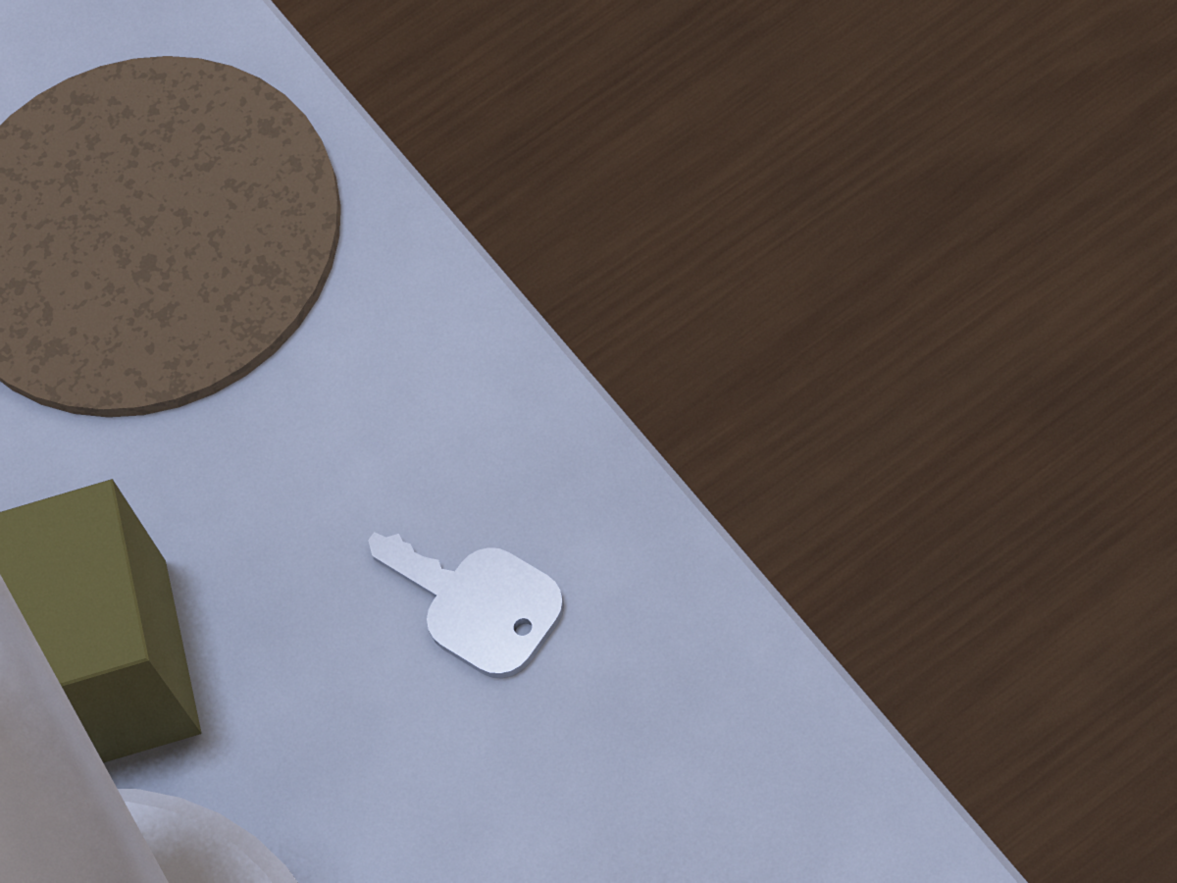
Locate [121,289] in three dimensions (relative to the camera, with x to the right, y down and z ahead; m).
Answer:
(-0.107, -0.035, 0.637)

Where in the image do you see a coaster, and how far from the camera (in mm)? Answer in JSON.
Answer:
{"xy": [157, 234], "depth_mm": 643}

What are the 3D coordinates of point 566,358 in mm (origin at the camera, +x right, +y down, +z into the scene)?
(-5, -18, 619)

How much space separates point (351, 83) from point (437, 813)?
1.214 meters

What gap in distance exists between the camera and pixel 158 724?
1.901 feet

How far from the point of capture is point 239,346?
626 millimetres

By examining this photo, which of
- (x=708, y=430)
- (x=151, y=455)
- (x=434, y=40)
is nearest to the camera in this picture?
(x=151, y=455)

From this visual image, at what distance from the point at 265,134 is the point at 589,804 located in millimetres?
183

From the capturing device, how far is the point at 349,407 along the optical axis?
2.035 feet

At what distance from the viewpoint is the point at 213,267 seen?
63.7 centimetres

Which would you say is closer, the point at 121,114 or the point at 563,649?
the point at 563,649

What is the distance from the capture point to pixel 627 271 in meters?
1.658

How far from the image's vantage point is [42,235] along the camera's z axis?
647mm

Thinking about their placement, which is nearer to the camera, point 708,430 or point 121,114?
point 121,114

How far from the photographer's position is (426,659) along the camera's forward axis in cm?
59.0

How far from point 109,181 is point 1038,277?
3.408ft

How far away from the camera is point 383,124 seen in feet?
5.671
